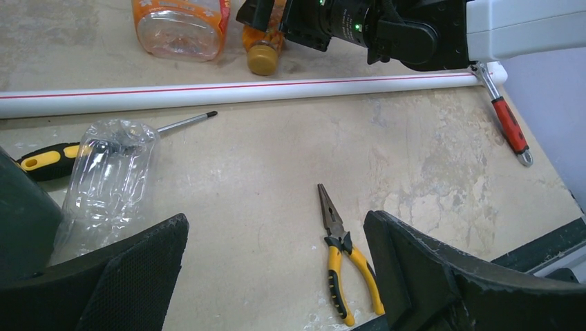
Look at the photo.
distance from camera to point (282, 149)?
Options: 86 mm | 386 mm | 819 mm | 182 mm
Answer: 386 mm
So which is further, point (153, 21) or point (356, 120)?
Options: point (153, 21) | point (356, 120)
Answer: point (356, 120)
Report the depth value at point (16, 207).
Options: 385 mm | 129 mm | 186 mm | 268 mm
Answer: 186 mm
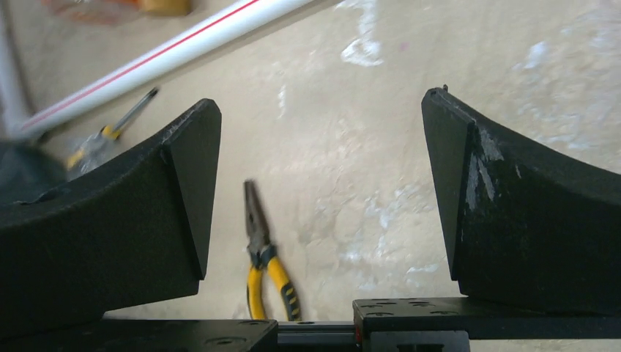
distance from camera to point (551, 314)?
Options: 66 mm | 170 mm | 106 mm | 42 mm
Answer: 66 mm
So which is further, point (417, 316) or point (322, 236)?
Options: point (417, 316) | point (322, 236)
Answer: point (322, 236)
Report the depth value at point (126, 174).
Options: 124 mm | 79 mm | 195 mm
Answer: 79 mm
